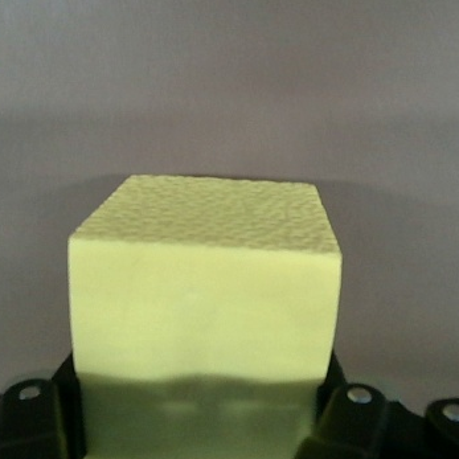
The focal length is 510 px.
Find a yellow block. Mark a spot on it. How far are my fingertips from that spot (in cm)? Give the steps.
Where the fingertips would meet: pixel (208, 360), depth ≈ 16.4 cm
Yellow block: pixel (205, 279), depth ≈ 10.9 cm
Forward = object depth - fingertip depth = 10.9 - 16.4 = -5.5 cm
Right of the fingertips ≈ 0.3 cm
Down from the fingertips ≈ -3.8 cm
Straight-line distance = √(forward² + right² + down²) = √((-5.5)² + 0.3² + (-3.8)²) = 6.7 cm
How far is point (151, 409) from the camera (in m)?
0.117
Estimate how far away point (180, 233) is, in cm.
11.5
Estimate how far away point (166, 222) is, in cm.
12.3
